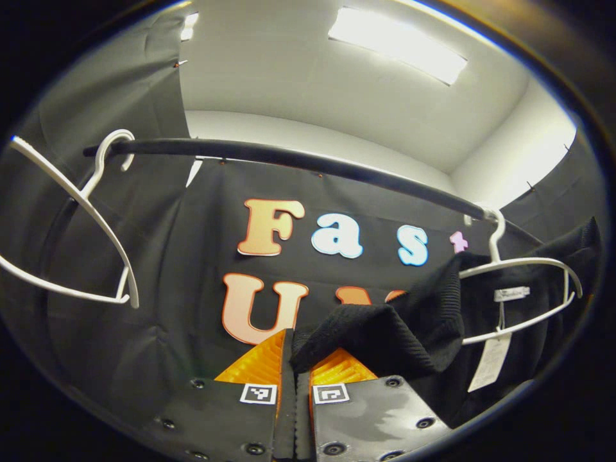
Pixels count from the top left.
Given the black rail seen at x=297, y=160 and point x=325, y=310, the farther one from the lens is point x=325, y=310.
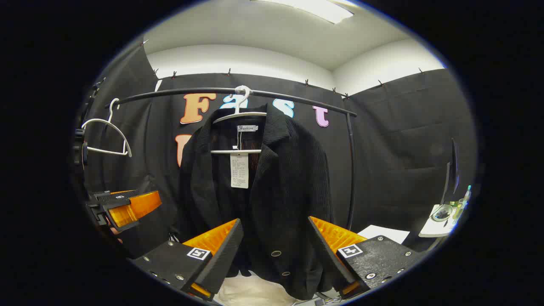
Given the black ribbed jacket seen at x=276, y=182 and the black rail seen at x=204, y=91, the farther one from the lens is the black rail.
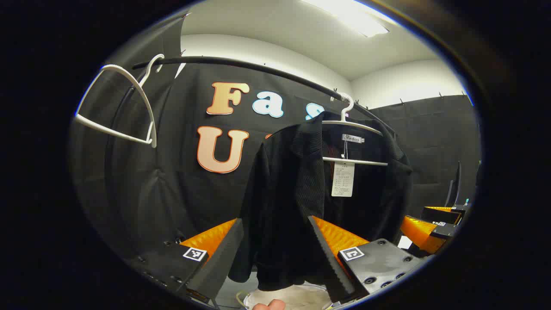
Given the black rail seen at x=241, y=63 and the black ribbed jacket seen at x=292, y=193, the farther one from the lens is the black ribbed jacket.
